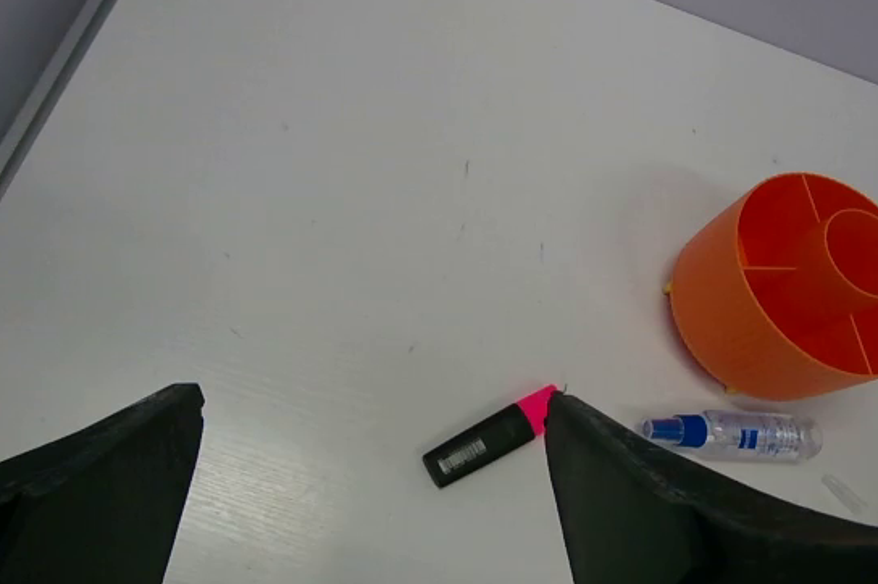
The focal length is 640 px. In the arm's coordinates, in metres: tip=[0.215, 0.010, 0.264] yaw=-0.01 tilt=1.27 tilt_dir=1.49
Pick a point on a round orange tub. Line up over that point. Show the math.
Round orange tub: pixel (791, 292)
Going straight down, the gripper lands at: (295, 514)
Offset right in the picture ≈ 0.307 m
Offset up in the picture ≈ 0.138 m
Picture right, in the arm's axes = (cos(yaw), sin(yaw)) = (cos(-0.01), sin(-0.01)) = (1.000, -0.010)
Picture up, in the arm's axes = (-sin(yaw), cos(yaw)) = (0.010, 1.000)
Move = offset right · picture right + offset up · picture up = 0.307 · (1.000, -0.010) + 0.138 · (0.010, 1.000) = (0.308, 0.135) m
Target = tip + move = (0.215, 0.010) + (0.308, 0.135) = (0.523, 0.145) m
Length of the move = √(0.308² + 0.135²) = 0.336 m
Already lined up (within 0.02 m)? 0.336 ≥ 0.02, so no
